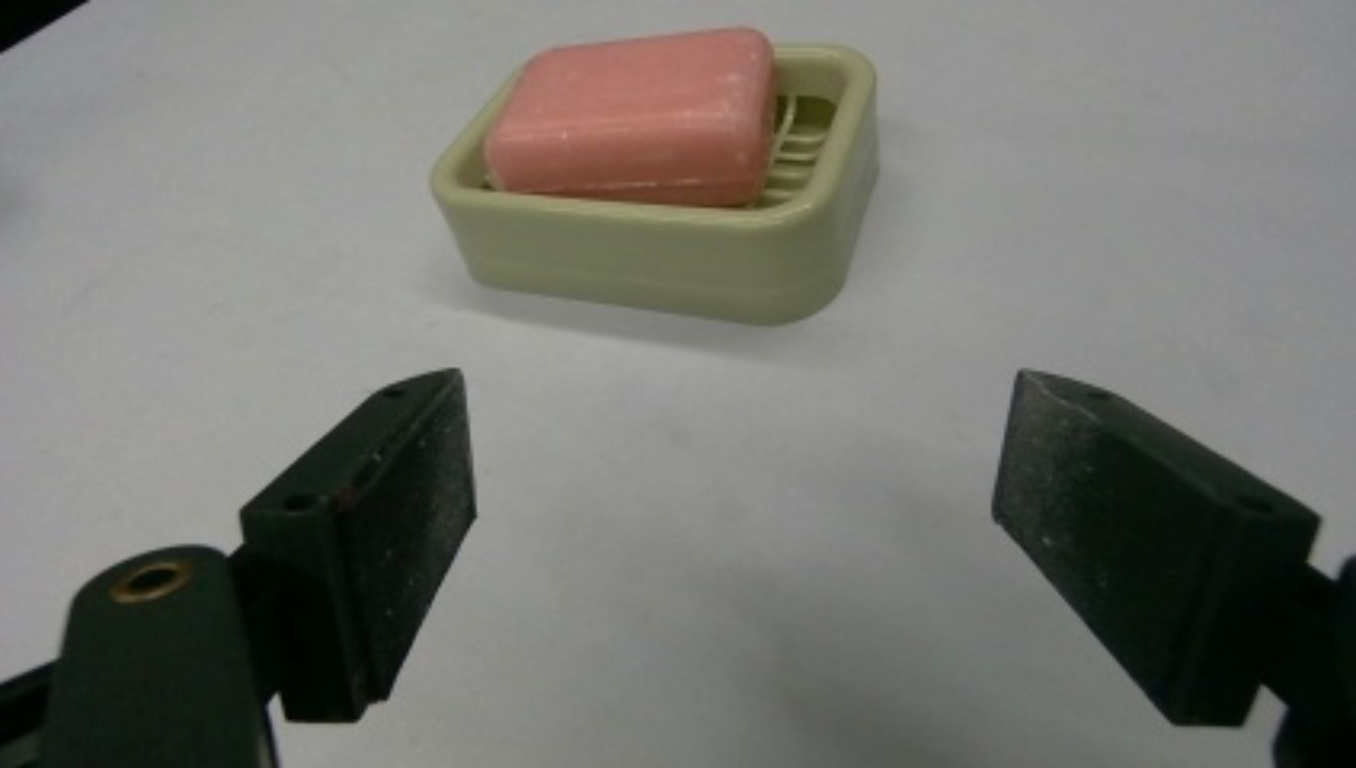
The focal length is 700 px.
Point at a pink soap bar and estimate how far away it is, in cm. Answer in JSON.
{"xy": [638, 113], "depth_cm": 18.0}
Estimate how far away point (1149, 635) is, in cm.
7.2
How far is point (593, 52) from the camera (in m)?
0.202
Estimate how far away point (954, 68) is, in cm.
24.2
